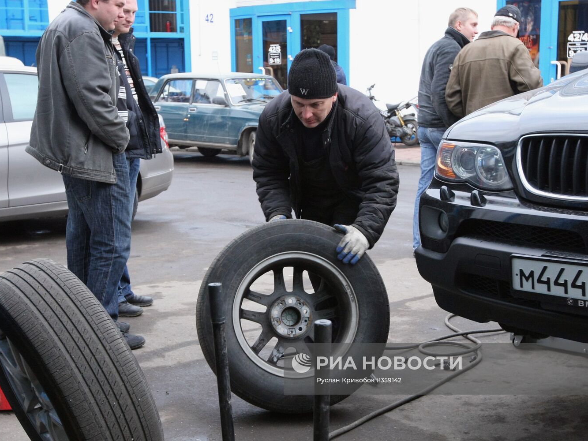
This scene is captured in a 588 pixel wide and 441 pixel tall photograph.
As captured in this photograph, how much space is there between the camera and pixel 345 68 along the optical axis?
17360mm

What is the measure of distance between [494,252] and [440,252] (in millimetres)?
324

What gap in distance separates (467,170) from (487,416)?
109 cm

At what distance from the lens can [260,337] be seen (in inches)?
136

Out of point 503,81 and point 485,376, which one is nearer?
point 485,376

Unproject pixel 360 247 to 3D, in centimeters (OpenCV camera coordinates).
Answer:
(29, 12, 338)

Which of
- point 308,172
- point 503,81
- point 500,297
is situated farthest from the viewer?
point 503,81

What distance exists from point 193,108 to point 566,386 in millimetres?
10773

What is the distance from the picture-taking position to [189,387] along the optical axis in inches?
149

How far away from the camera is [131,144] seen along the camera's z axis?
4.54 m

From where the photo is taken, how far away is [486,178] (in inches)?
124

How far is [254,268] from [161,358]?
1.14 meters

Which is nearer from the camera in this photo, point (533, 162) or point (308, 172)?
point (533, 162)

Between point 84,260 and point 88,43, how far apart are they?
3.91 ft

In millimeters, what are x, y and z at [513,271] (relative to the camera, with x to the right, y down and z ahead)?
(818, 192, 2858)

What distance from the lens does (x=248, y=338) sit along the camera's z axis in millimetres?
4512

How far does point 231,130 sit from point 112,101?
9.20 m

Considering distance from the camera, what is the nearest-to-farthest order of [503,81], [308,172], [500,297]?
[500,297], [308,172], [503,81]

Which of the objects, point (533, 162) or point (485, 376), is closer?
point (533, 162)

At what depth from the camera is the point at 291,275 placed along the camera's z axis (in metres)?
6.00

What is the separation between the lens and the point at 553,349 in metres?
3.38

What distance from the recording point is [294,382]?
10.9ft

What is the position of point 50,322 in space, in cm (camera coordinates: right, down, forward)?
(-77, 32, 244)
